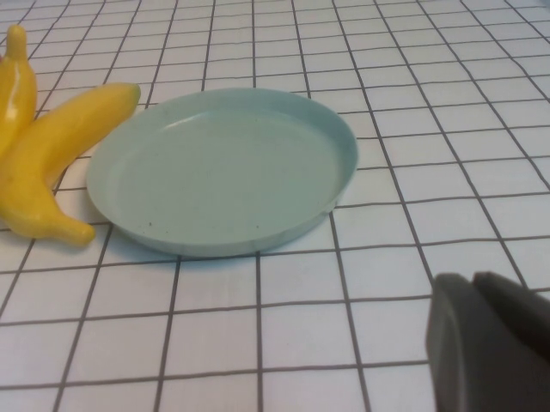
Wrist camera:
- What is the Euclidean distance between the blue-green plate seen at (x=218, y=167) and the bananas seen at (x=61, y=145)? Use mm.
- The direct distance between the blue-green plate seen at (x=218, y=167) and the bananas seen at (x=61, y=145) works out to 109mm.
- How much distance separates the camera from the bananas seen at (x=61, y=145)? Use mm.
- In this image, the depth of the bananas seen at (x=61, y=145) is roughly 362mm.
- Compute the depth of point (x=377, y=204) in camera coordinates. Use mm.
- The camera is separated from point (x=377, y=204) by 345mm.
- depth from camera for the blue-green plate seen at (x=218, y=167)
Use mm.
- The camera sees the blue-green plate seen at (x=218, y=167) at a depth of 375mm.
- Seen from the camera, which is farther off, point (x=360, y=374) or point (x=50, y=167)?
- Comparing point (x=50, y=167) and point (x=360, y=374), the more distant object is point (x=50, y=167).
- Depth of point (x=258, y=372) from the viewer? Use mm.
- From the look of it, point (x=258, y=372) is 252mm from the camera.
